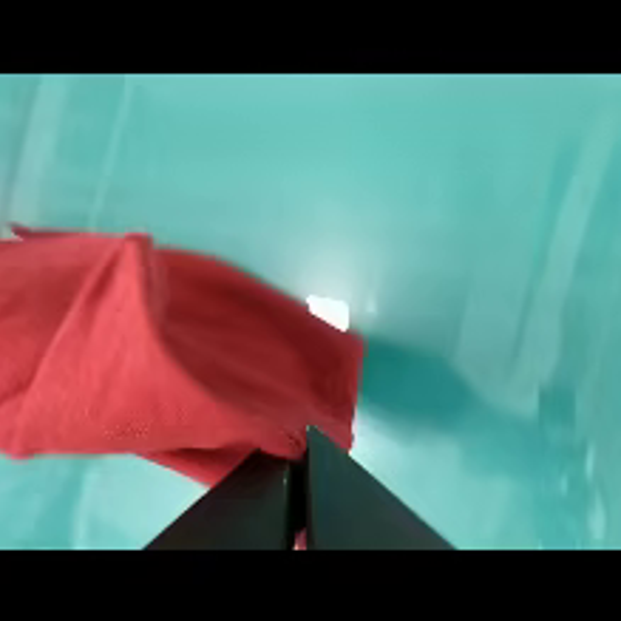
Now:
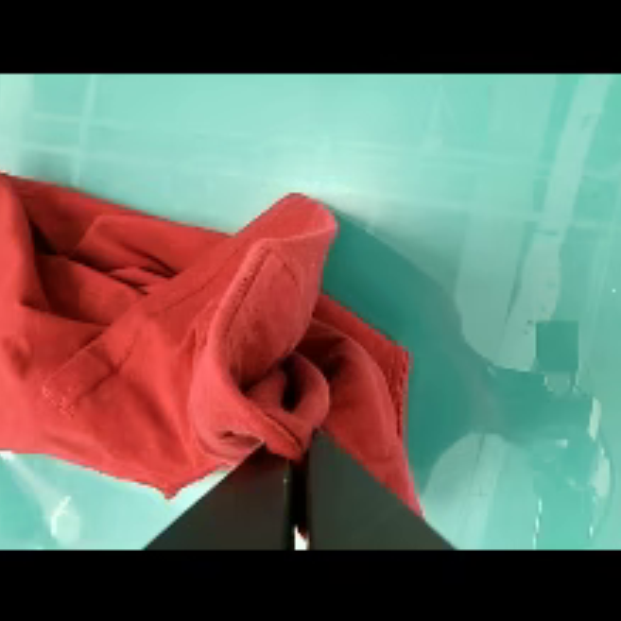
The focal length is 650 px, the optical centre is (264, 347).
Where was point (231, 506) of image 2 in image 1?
on the gripper
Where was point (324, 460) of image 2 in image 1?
on the gripper
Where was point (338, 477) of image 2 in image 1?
on the gripper
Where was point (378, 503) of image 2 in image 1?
on the gripper
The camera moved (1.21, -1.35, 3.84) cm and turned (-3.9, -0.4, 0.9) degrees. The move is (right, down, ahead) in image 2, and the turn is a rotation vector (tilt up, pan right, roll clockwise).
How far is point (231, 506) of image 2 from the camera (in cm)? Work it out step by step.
Same point in image 1: it moves with the camera, so can't triangulate
Depth by eye ~ 11.9 cm
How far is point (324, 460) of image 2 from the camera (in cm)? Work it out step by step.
Same point in image 1: it moves with the camera, so can't triangulate
Depth by eye ~ 14.4 cm
